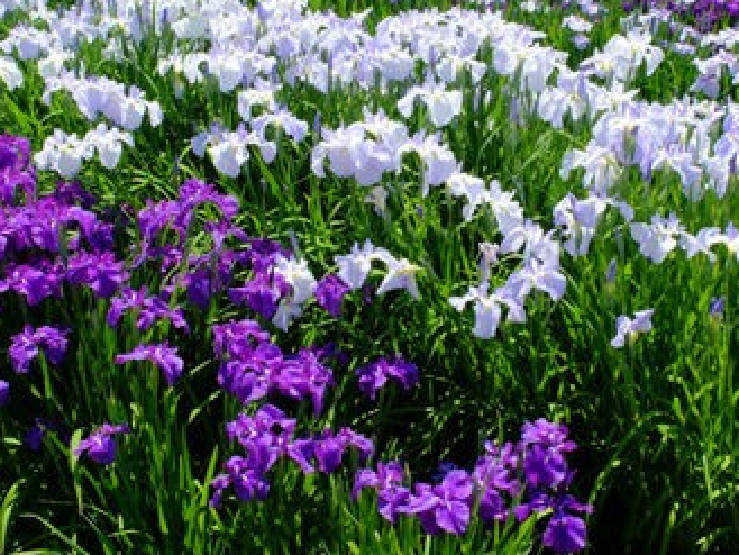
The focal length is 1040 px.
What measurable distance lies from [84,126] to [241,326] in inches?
73.2

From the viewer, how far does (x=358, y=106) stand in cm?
344

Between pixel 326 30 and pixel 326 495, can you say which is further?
pixel 326 30

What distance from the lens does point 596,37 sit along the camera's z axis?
16.3 ft

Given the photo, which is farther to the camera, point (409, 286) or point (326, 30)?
point (326, 30)

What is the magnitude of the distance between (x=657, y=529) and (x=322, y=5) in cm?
367

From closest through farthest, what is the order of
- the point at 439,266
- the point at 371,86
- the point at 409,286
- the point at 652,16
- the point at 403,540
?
the point at 403,540 < the point at 409,286 < the point at 439,266 < the point at 371,86 < the point at 652,16

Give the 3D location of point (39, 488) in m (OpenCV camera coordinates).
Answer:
(-0.79, 0.51, 2.56)

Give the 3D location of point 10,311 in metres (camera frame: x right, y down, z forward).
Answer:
(-0.96, 0.09, 2.83)

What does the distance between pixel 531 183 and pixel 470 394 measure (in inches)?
30.6

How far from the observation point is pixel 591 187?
2.78 metres

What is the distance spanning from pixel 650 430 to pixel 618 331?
0.34m

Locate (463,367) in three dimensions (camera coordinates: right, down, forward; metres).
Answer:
(0.26, 0.25, 2.88)

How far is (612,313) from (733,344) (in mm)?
317

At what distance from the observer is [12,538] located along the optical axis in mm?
2588

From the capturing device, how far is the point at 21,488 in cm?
253

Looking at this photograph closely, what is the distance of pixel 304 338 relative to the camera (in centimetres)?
290

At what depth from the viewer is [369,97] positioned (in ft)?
11.4

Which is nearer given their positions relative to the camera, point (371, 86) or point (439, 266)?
point (439, 266)

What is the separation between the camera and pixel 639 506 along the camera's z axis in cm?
266

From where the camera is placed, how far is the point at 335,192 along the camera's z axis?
3.35 m

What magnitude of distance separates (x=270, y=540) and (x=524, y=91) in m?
1.87

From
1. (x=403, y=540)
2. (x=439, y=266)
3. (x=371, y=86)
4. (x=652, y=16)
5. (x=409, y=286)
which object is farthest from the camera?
(x=652, y=16)
